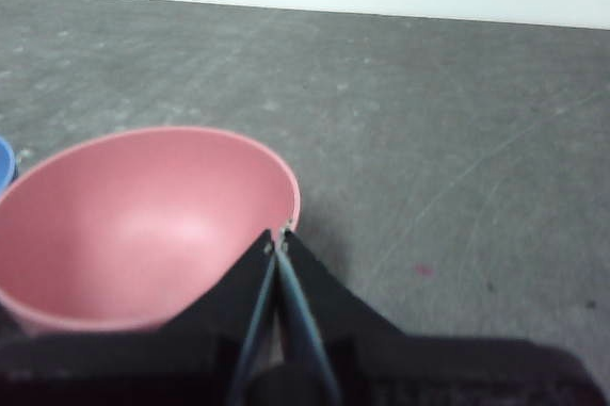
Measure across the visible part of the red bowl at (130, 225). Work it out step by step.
Real size ≈ 14.3 cm
Opposite edges: (10, 312), (245, 136)
Size in pixels = √((245 - 10)² + (312 - 136)²) = 294 px
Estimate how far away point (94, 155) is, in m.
0.28
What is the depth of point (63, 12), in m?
0.76
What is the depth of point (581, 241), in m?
0.31
